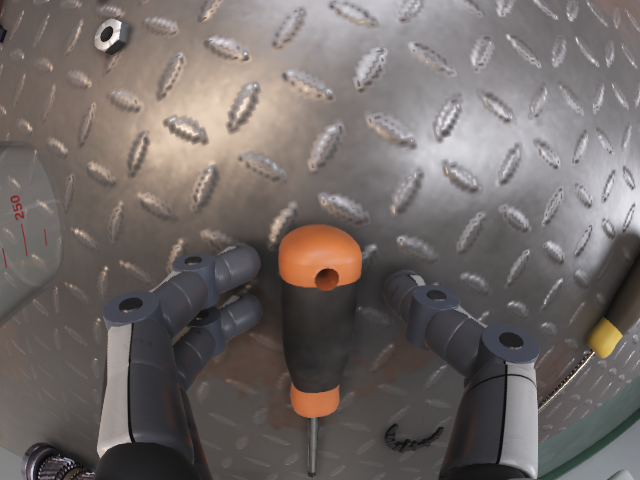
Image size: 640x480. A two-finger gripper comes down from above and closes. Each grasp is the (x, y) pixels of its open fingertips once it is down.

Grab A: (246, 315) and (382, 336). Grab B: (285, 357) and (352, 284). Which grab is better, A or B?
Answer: A

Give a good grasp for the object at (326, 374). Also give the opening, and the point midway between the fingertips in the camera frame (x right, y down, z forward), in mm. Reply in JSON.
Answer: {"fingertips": [[261, 322], [371, 324]], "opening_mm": 53, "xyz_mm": [-2, 40, 138]}

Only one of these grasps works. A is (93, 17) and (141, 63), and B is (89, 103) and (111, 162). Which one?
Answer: A

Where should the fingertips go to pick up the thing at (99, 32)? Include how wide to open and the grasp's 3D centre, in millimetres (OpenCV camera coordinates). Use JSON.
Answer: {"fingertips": [[95, 72], [134, 4]], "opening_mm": 40, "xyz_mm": [-103, -102, 100]}

